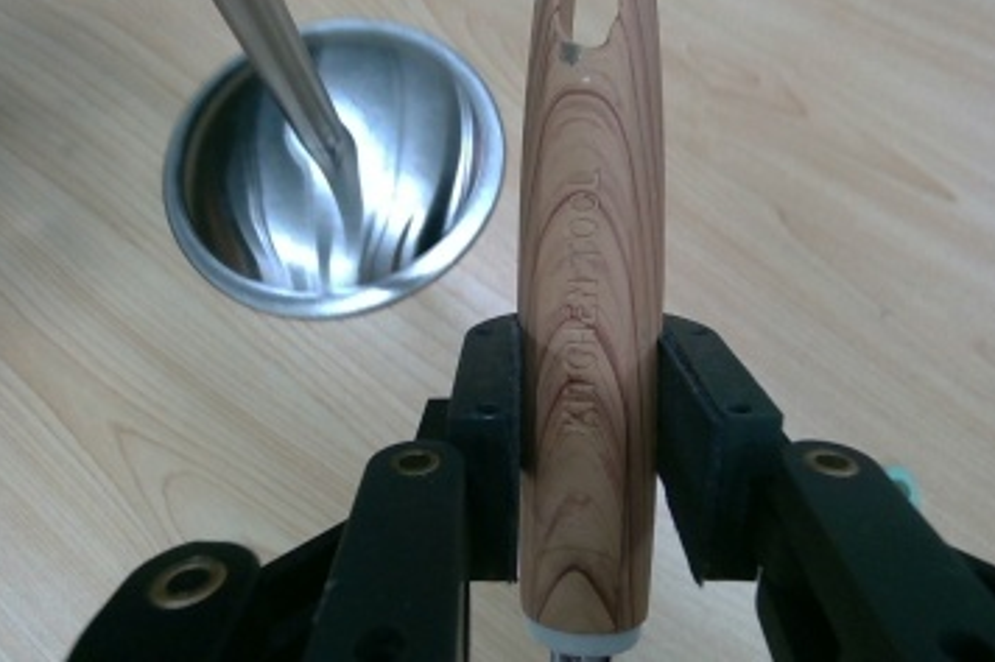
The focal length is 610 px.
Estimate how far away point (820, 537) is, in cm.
5.9
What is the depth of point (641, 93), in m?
0.090
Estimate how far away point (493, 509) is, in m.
0.077
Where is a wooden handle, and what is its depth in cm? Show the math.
Pixel: (591, 202)
Edge pixels: (521, 324), (661, 324)
Apparent size = 661 - 521 = 140 px
Actual size ~ 2.2 cm
Depth = focal length * actual size / apparent size = 610 * 2.2 / 140 = 9.6 cm
